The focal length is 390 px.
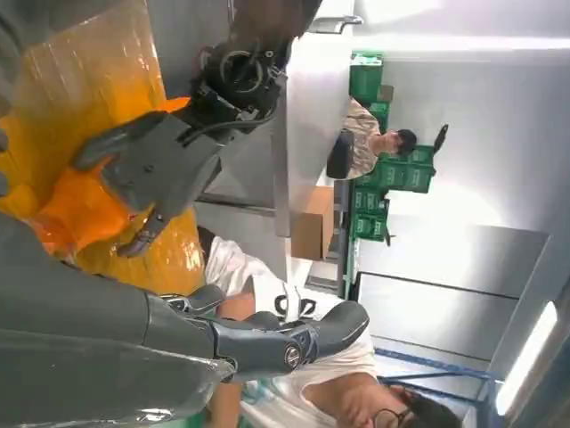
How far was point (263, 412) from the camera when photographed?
95.1 centimetres

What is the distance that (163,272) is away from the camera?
0.593 m

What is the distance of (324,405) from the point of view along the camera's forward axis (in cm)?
87.8

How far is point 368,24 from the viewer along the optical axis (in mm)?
3252

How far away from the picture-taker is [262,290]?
2.916 ft

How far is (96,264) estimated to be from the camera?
44.7 cm

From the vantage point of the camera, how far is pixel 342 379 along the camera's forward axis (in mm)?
883

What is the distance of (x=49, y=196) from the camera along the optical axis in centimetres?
36.6

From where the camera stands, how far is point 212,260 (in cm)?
110.1
